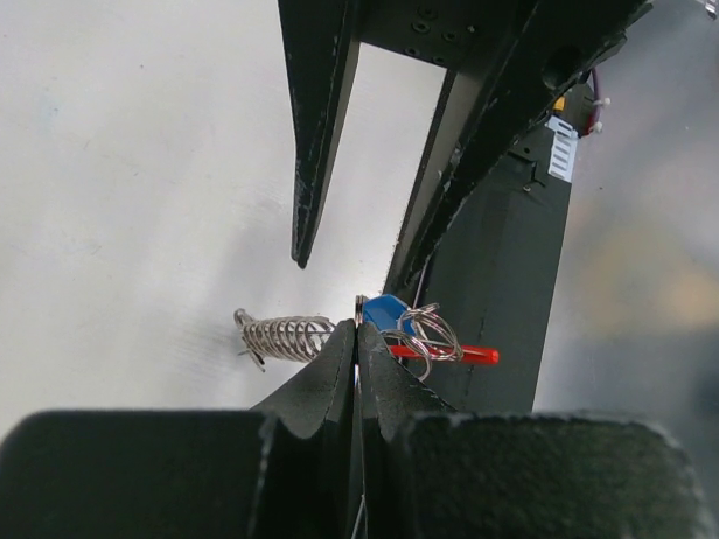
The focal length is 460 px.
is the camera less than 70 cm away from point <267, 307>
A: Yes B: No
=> A: Yes
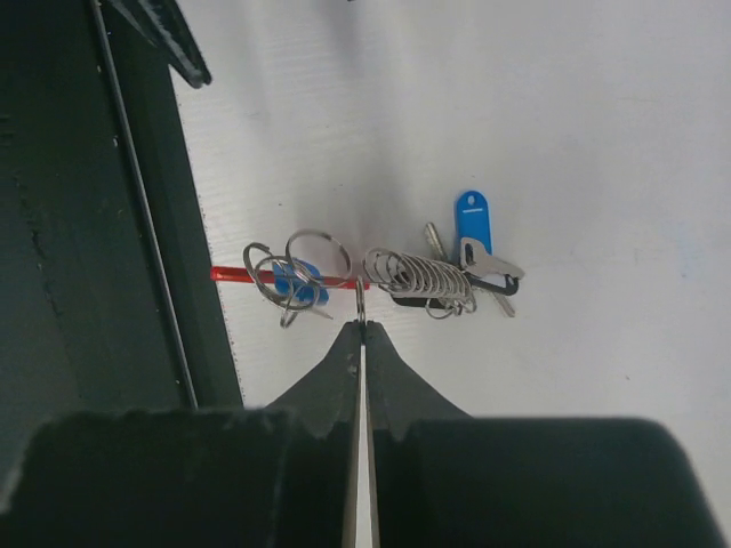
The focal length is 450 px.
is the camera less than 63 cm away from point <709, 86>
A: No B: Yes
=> B: Yes
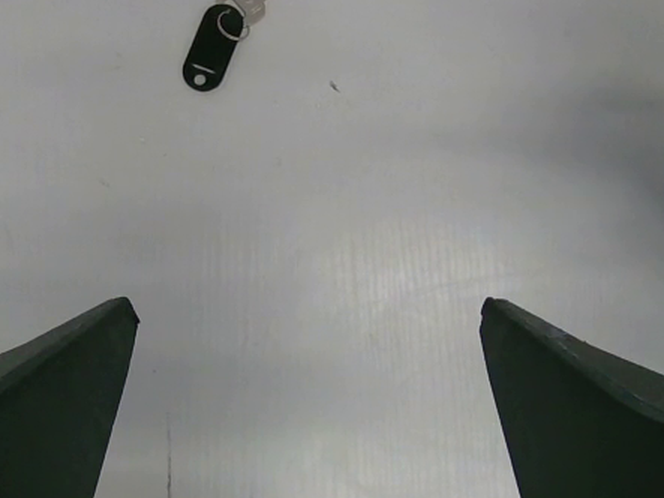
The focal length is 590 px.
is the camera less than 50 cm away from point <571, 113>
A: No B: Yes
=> B: Yes
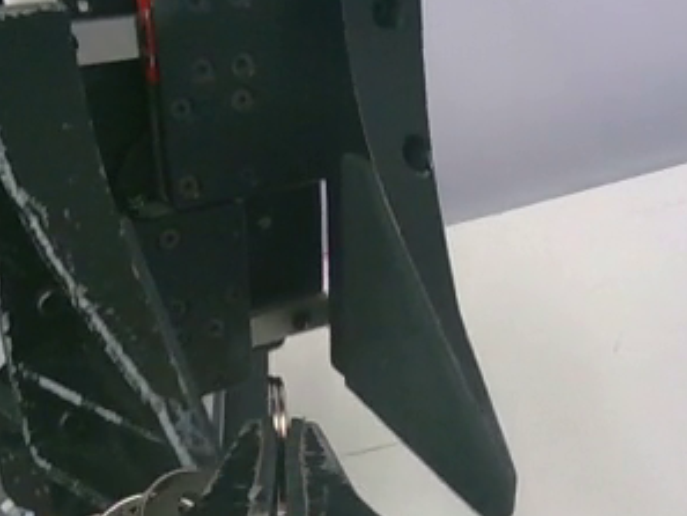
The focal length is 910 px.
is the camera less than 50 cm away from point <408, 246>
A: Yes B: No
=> A: Yes
